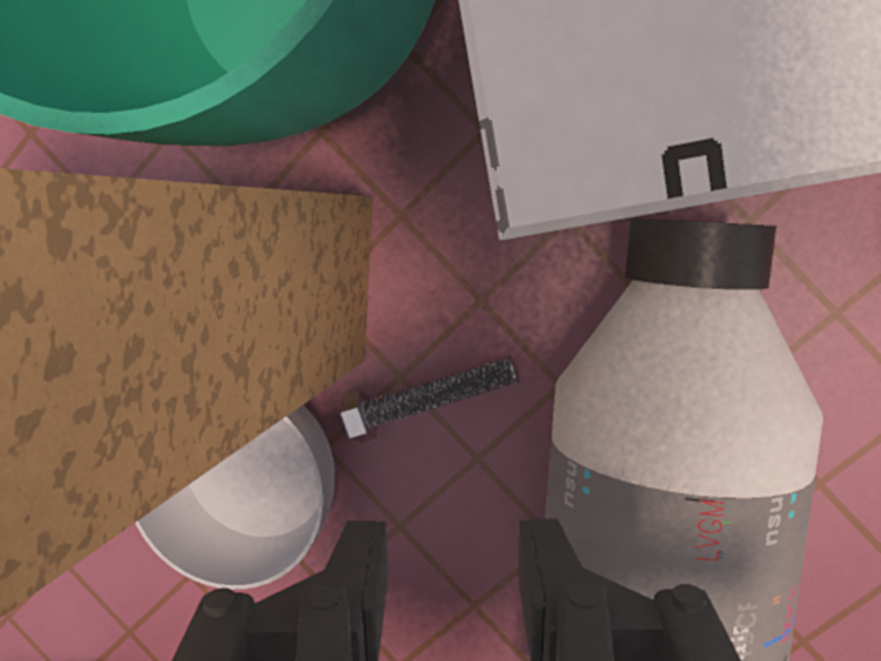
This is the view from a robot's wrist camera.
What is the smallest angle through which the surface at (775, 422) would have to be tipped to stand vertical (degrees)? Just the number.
47
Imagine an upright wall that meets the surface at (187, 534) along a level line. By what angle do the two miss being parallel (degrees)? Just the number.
12
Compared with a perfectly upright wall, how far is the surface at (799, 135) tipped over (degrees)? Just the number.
90
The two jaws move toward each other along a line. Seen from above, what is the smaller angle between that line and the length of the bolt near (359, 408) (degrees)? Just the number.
19
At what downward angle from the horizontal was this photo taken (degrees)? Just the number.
76
